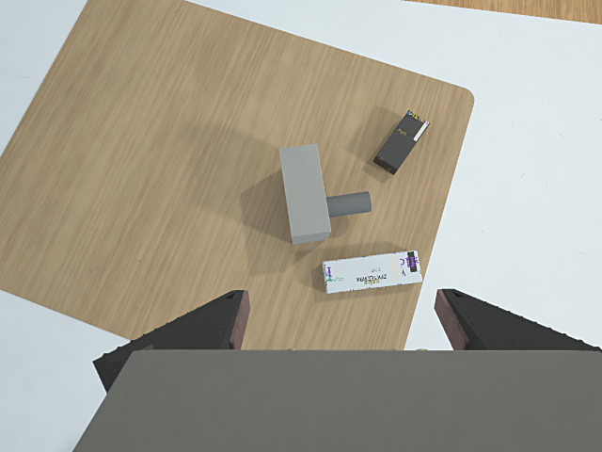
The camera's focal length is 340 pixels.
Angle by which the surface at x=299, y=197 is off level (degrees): 0
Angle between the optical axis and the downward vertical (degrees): 11
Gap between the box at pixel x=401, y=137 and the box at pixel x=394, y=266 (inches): 3
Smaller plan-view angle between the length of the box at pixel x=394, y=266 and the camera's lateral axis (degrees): 7
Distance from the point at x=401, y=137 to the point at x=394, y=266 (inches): 4
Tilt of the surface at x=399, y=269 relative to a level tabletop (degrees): 0
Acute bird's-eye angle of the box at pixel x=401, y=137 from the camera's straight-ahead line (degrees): 36
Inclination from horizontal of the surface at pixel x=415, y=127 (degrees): 0
